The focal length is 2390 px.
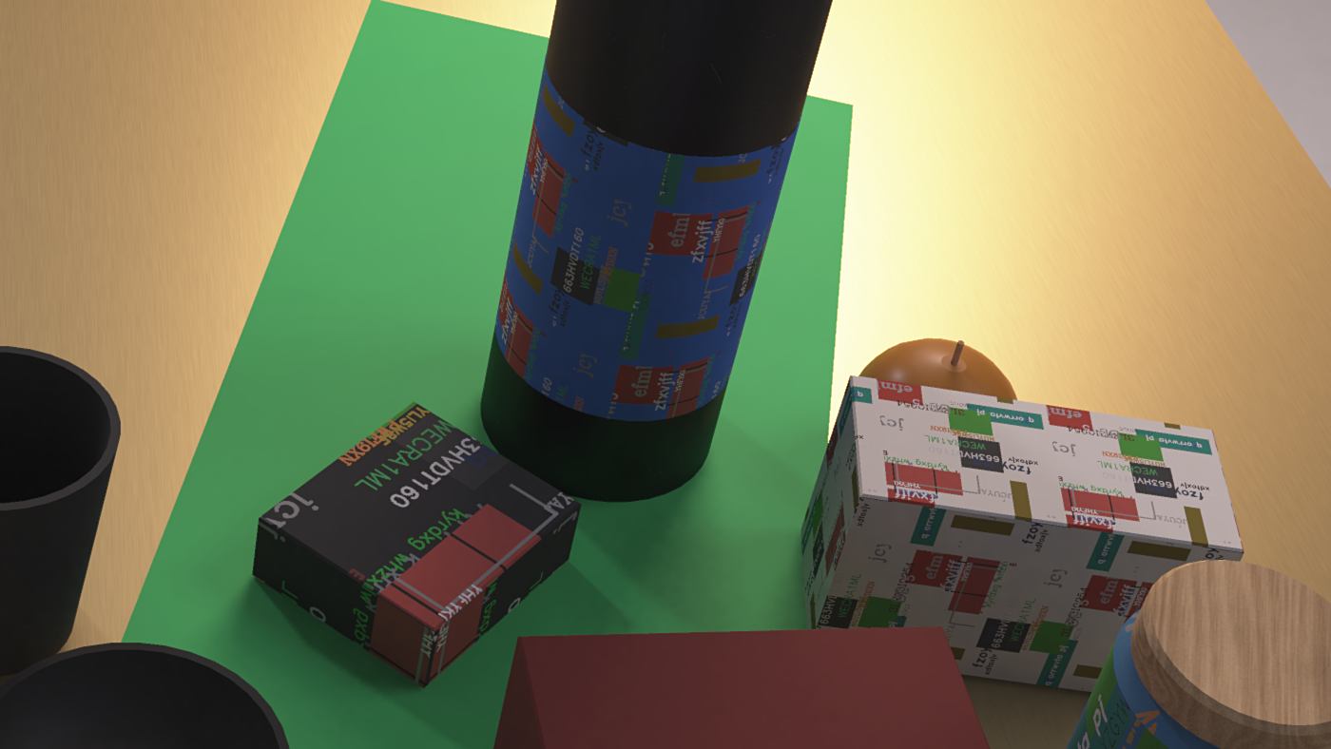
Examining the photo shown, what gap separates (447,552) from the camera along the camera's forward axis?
0.79 m

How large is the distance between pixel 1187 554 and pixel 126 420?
1.222 ft

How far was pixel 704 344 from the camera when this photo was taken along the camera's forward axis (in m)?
0.83

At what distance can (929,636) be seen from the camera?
73.6cm

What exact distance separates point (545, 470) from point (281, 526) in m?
0.11

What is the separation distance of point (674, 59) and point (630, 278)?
8.7 cm

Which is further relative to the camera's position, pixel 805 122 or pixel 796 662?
pixel 805 122

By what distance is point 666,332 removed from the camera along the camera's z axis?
2.681 ft

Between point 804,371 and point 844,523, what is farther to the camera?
point 804,371

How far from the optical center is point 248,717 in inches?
29.02

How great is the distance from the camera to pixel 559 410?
84.4 cm

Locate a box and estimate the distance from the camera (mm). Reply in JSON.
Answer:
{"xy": [1005, 525], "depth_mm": 787}

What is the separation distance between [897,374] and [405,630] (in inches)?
8.26

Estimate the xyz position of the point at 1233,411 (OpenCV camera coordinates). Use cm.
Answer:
(23.3, 1.5, 98.1)

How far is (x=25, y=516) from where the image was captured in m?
0.70

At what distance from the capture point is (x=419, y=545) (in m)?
0.79

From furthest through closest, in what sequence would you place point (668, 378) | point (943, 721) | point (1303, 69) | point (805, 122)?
point (1303, 69) → point (805, 122) → point (668, 378) → point (943, 721)

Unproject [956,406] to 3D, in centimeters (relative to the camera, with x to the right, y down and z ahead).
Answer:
(10.0, 1.1, 82.4)
